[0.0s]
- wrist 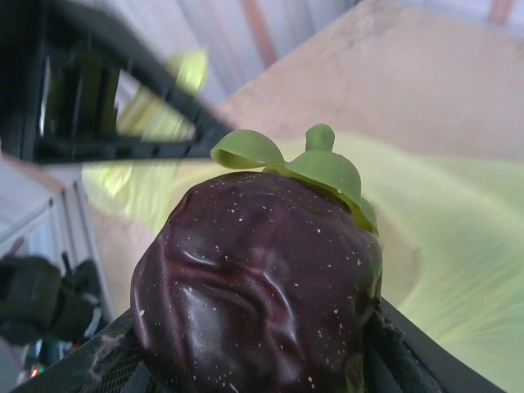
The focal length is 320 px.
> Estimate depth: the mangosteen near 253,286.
6.7 centimeters
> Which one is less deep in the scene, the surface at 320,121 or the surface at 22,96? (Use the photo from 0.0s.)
The surface at 22,96
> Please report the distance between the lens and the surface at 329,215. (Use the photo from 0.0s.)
8.0 centimeters
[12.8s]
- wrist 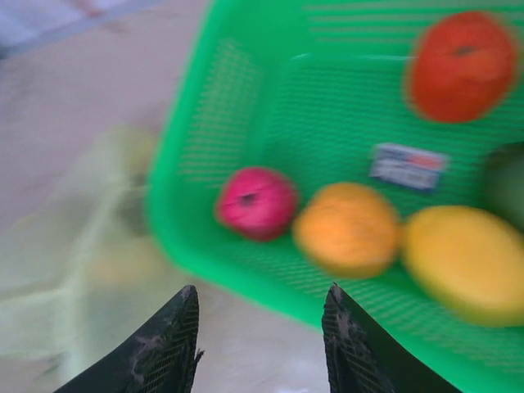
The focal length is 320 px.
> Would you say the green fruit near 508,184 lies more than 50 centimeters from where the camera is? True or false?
False
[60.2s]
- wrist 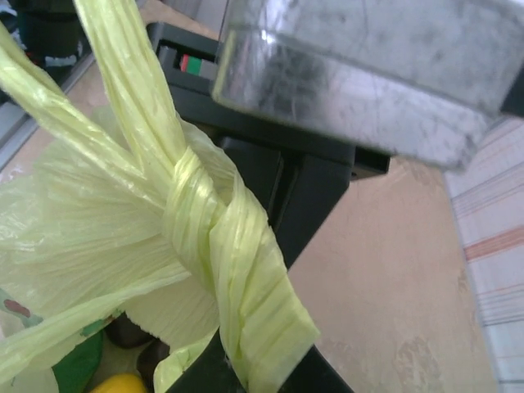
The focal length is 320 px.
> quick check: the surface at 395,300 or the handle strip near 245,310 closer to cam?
The handle strip near 245,310
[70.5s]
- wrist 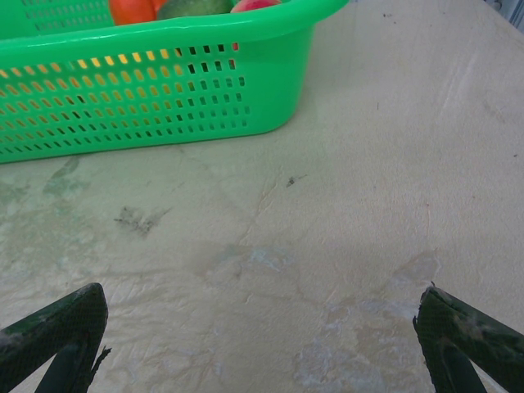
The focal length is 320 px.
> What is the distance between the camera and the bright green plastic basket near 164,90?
18.4 centimeters
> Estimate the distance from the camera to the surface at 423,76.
26.1 centimeters
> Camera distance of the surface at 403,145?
21.5 centimeters
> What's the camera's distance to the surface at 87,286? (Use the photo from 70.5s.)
8.8 centimeters
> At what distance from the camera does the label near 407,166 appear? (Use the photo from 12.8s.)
27.5 centimeters
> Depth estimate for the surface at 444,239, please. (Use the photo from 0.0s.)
35.2 centimeters
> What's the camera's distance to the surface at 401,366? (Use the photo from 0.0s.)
6.3 centimeters
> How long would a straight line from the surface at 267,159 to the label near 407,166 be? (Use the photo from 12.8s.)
13.3 centimeters
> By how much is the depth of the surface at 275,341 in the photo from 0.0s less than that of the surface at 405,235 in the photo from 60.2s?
50.0 centimeters
